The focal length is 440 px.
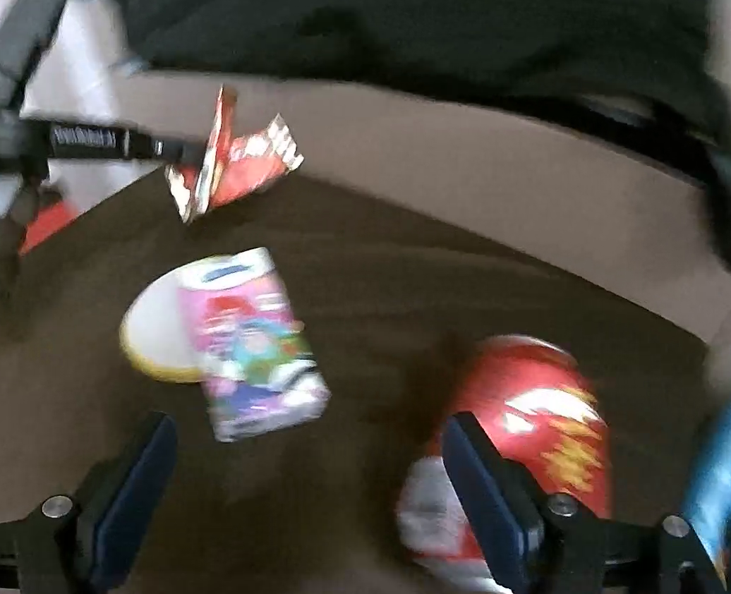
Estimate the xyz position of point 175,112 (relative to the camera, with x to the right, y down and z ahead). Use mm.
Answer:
(-265, -267, 539)

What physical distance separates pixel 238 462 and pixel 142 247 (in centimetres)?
24.2

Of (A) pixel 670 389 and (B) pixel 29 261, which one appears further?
(B) pixel 29 261

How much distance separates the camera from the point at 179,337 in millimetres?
258

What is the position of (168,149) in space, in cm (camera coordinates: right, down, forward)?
(-12.6, -9.7, 25.1)

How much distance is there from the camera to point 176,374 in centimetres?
24.3

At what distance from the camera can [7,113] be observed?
0.467 feet

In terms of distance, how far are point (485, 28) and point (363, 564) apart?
11.84 inches

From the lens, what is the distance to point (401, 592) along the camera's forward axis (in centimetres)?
15.9

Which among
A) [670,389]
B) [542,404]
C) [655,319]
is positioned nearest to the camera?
[542,404]

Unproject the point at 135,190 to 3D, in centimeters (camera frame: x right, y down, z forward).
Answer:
(-26.6, -12.7, 44.6)

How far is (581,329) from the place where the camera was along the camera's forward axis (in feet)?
0.86

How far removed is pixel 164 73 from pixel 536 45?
49.9 cm

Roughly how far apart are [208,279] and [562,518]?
27.4cm

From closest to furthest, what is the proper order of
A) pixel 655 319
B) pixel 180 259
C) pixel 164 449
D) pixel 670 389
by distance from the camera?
pixel 164 449
pixel 670 389
pixel 655 319
pixel 180 259

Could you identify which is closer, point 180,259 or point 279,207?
point 180,259

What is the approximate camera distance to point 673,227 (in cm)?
22.7

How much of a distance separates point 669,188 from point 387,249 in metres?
0.21

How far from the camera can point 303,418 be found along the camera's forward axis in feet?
0.74

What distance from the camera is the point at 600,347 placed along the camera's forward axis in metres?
0.25

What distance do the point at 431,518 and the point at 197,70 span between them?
1.681 ft

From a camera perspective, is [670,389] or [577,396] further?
[670,389]

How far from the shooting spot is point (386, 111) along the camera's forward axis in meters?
0.33
